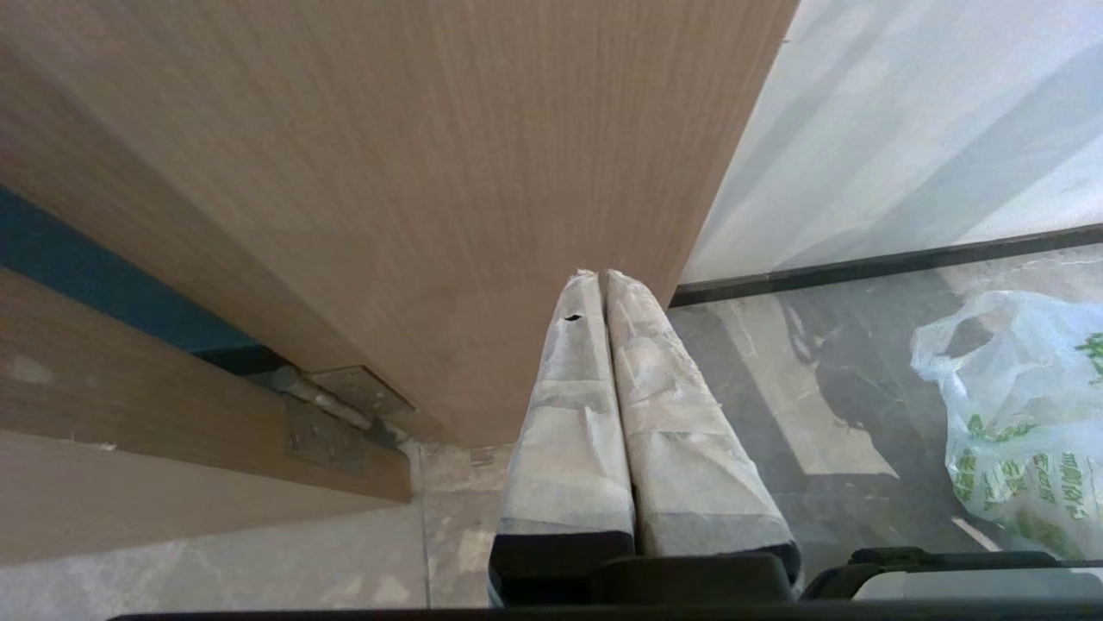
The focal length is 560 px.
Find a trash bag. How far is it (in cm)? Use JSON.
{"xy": [1020, 386], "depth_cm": 54.7}
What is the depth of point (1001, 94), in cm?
44.4
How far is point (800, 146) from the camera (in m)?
0.473
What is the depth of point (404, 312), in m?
0.287
